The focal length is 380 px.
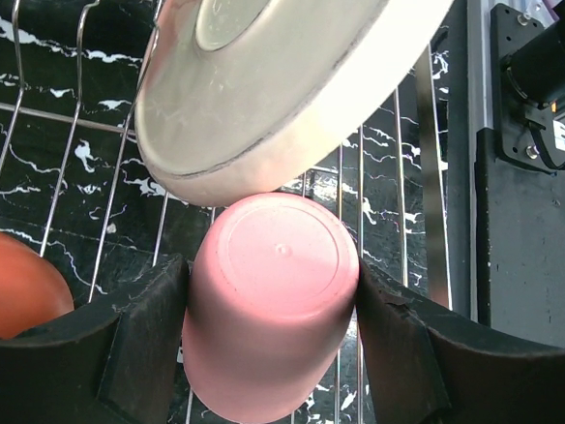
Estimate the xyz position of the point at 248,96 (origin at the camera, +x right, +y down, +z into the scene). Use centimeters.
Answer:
(-1.3, -4.4, 14.5)

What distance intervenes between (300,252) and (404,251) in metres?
0.198

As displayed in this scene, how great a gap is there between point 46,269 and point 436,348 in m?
0.175

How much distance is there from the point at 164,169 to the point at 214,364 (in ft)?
0.298

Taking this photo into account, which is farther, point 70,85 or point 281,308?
point 70,85

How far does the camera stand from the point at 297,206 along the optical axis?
0.439 ft

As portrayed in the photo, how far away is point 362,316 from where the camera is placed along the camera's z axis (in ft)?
0.439

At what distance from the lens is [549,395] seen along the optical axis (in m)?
0.049

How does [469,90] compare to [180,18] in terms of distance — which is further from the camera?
[469,90]

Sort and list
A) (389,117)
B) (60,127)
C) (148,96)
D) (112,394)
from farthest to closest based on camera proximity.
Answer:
(389,117) → (60,127) → (148,96) → (112,394)

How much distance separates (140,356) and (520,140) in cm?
40.3

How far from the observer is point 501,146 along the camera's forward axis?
0.362m

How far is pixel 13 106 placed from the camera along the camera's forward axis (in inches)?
9.64

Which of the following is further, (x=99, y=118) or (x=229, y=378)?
(x=99, y=118)

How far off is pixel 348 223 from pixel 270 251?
0.184 metres

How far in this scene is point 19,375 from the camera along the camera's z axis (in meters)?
0.048

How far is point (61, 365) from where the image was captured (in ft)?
0.183

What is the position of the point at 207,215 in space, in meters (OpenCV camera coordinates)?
(-0.052, 0.002, 0.263)

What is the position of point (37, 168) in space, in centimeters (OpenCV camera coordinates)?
(-15.7, -2.7, 23.8)

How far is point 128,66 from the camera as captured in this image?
0.913 ft

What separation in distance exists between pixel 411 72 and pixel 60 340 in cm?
37.9

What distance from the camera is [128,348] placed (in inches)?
3.20

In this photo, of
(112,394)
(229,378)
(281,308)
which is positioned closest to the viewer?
(112,394)
